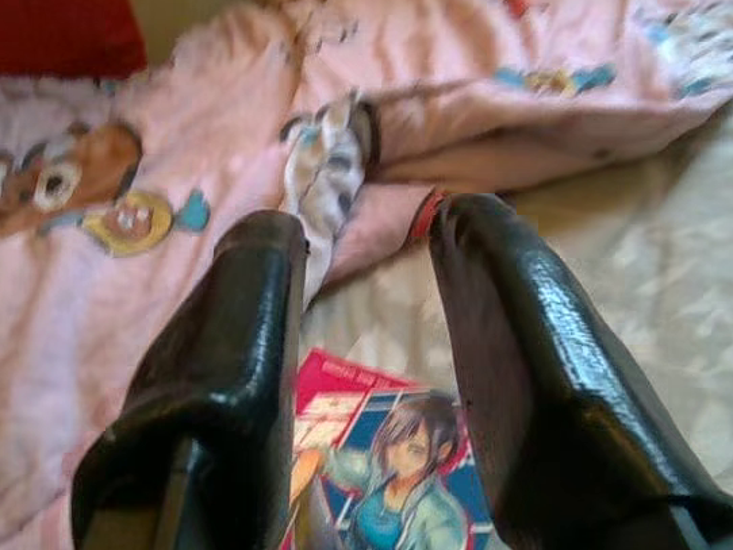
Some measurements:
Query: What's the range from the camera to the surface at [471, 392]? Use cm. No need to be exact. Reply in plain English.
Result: 9 centimetres, roughly.
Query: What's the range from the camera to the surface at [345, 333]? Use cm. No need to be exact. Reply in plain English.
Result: 38 centimetres, roughly.
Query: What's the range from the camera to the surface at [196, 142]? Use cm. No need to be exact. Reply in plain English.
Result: 54 centimetres, roughly.
